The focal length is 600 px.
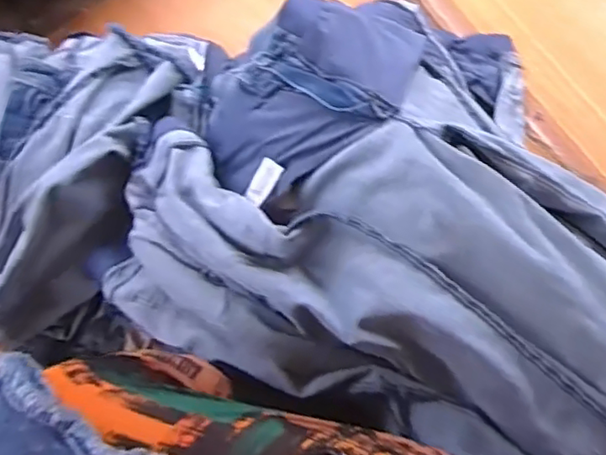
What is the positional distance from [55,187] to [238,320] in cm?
28.4

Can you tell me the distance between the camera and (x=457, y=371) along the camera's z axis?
670mm

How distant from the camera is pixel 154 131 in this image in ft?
2.564

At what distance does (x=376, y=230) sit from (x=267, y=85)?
0.754 ft

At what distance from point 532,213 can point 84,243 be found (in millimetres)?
556

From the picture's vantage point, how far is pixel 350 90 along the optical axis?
703mm

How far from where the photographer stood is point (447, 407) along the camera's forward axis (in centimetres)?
70.1

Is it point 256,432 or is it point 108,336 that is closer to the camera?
point 256,432

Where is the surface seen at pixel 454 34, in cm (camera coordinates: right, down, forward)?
(29.4, -37.3, 110.3)

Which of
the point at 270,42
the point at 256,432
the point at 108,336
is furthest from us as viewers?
the point at 108,336

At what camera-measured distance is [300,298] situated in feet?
2.152

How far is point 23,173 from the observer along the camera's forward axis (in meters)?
0.795

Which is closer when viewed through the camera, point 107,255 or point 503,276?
point 503,276

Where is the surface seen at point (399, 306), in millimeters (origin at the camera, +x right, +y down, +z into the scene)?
(101, 76, 637)

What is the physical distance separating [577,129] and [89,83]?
83.0 cm

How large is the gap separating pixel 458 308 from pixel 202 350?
11.94 inches

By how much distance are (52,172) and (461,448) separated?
57.7cm

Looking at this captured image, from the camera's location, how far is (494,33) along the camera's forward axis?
1.103 m

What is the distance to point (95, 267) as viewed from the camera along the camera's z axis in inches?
32.20

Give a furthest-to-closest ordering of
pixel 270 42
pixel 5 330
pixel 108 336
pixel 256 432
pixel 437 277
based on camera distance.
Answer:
pixel 108 336 → pixel 5 330 → pixel 270 42 → pixel 437 277 → pixel 256 432

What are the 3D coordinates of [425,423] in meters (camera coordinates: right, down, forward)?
(0.137, 0.209, 0.706)

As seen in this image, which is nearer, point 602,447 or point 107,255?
point 602,447

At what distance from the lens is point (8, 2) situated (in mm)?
1173
